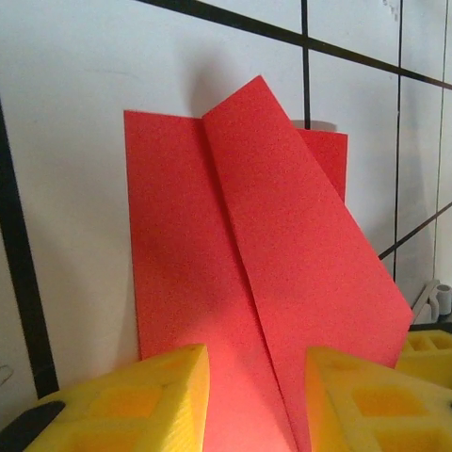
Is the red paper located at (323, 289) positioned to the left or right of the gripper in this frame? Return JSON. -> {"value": "right"}
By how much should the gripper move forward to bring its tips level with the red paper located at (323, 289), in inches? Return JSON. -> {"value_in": 0.9}
